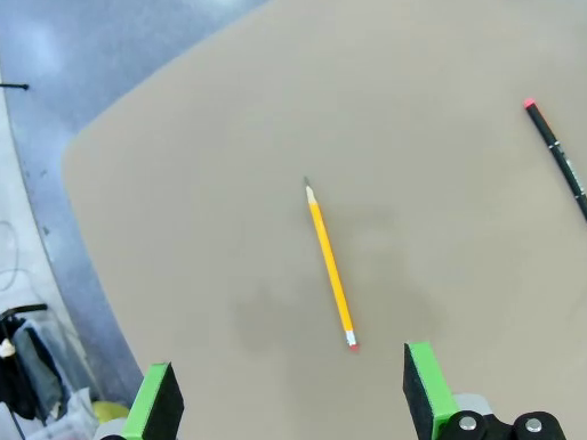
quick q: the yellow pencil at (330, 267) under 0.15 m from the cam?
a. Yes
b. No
b.
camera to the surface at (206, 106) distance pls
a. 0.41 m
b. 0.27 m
a.
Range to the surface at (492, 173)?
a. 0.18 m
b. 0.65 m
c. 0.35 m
c.
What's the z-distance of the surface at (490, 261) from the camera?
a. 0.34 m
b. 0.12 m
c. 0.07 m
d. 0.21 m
a.
